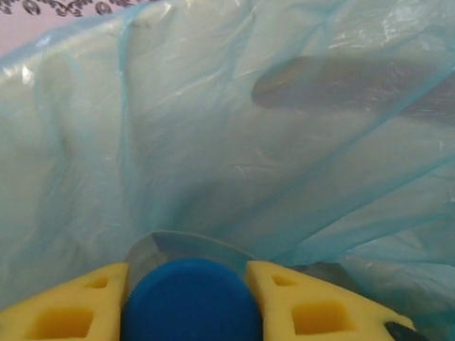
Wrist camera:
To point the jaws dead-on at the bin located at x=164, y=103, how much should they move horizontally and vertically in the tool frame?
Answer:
Left: 0.6 centimetres, up: 3.4 centimetres.
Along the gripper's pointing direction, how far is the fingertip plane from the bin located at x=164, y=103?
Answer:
4.1 centimetres.
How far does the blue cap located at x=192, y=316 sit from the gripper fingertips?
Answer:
1.8 centimetres.
